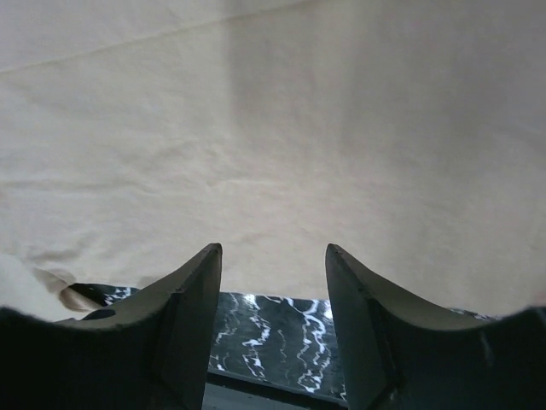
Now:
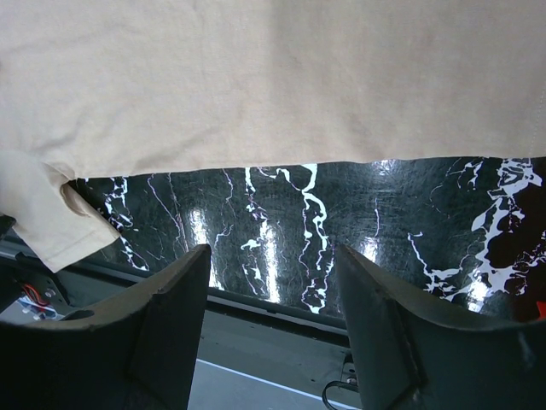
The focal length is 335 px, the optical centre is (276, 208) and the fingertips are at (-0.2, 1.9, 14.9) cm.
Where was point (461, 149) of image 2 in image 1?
[447, 303]
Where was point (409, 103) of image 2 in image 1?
[404, 270]
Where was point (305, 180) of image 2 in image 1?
[307, 306]
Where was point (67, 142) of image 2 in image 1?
[69, 257]
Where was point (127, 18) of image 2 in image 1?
[139, 180]
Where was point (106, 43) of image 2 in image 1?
[115, 194]
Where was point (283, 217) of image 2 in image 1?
[285, 328]
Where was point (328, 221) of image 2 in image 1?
[326, 335]
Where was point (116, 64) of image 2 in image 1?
[126, 209]
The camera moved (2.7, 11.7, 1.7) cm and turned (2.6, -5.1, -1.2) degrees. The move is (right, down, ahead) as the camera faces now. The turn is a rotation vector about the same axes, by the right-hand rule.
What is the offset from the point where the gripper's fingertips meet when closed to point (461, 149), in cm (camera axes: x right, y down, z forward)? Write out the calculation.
In image 1: (447, 303)
Lens distortion: small
Without the rotation = (447, 303) rotated by (-2.6, 5.1, 1.2) degrees = (487, 329)
Parallax in y = 329 - 149 = 180 px
Pixels from centre = 329 - 208 = 121 px
Depth = (focal length * move down - pixels from centre * move ahead) / parallax = (335 * 11.7 - 121 * 1.7) / 180 = (3919.5 - 205.7) / 180 = 3713.8 / 180 = 20.6 cm
Right of the camera = (x - centre x) * depth / focal length = (461 - 276) * 20.6 / 335 = 11.4 cm
Down from the camera = (y - centre y) * depth / focal length = (149 - 208) * 20.6 / 335 = -3.6 cm
Offset = (right, down, depth) - fingertips = (11.4, -3.6, 20.6) - (-0.2, 1.9, 14.9) = (11.6, -5.5, 5.7) cm
If I closed now, would that point be between the fingertips? no
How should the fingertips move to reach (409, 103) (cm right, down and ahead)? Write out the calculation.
In image 1: (404, 270)
Lens distortion: small
Without the rotation = (404, 270) rotated by (-2.6, 5.1, 1.2) degrees = (439, 292)
Parallax in y = 292 - 103 = 189 px
Pixels from centre = 292 - 208 = 84 px
Depth = (focal length * move down - pixels from centre * move ahead) / parallax = (335 * 11.7 - 84 * 1.7) / 189 = (3919.5 - 142.8) / 189 = 3776.7 / 189 = 20.0 cm
Right of the camera = (x - centre x) * depth / focal length = (409 - 276) * 20.0 / 335 = 7.9 cm
Down from the camera = (y - centre y) * depth / focal length = (103 - 208) * 20.0 / 335 = -6.3 cm
Offset = (right, down, depth) - fingertips = (7.9, -6.3, 20.0) - (-0.2, 1.9, 14.9) = (8.1, -8.2, 5.1) cm
If I closed now, would that point be between the fingertips? no
